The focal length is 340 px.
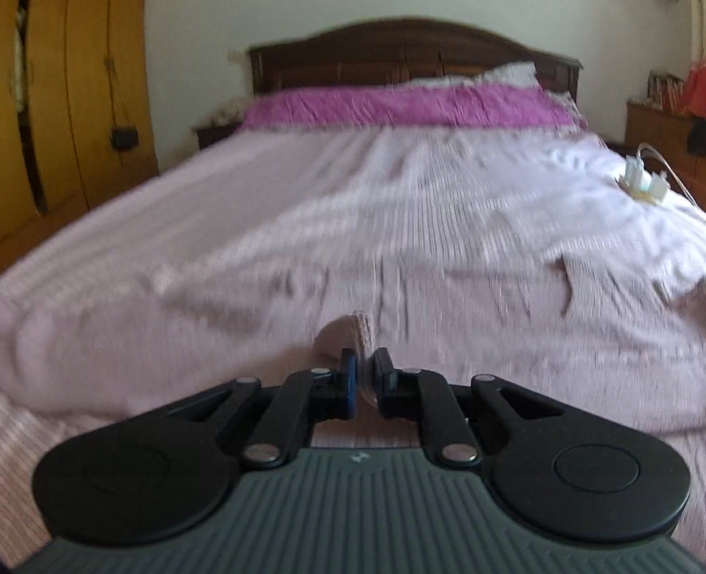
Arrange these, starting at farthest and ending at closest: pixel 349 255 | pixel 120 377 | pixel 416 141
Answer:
pixel 416 141 > pixel 349 255 > pixel 120 377

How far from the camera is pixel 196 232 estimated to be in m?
0.43

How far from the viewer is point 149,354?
221 mm

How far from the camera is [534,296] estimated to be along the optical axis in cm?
27.1

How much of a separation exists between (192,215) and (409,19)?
6.198 feet

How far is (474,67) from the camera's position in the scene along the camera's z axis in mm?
1638

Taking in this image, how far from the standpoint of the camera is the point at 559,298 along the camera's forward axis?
10.40 inches

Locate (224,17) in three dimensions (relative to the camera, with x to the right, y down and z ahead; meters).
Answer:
(-0.872, -1.785, 1.607)

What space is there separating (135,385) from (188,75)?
2.50 meters

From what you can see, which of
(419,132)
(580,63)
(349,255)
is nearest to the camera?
(349,255)

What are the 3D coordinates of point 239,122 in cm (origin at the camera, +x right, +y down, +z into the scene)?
(-64.4, -92.1, 168.1)

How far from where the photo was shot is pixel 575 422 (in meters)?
0.06

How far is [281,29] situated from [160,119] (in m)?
1.15

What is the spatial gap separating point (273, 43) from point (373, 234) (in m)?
2.06

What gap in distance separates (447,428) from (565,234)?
41.1cm

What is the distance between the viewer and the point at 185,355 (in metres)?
0.22

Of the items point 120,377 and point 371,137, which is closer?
point 120,377

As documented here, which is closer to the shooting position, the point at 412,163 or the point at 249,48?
the point at 412,163

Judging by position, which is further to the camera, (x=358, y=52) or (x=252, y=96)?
(x=252, y=96)

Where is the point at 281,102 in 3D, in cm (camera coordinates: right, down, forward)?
(-33.6, -84.6, 138.1)

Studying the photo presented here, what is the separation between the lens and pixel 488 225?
0.40 m

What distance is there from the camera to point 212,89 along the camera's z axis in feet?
6.27

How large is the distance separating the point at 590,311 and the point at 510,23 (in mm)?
2210
